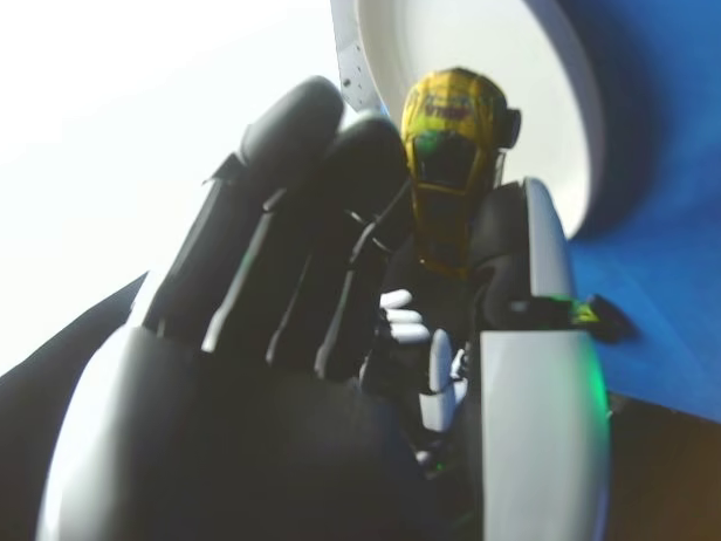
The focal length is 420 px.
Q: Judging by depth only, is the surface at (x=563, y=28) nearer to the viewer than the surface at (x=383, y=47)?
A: Yep
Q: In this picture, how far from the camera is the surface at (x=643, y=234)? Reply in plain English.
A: The z-distance from the camera to the surface at (x=643, y=234) is 0.192 meters.
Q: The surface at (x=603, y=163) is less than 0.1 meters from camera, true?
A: Nope
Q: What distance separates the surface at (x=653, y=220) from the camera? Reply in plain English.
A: The surface at (x=653, y=220) appears at a camera distance of 0.182 meters.
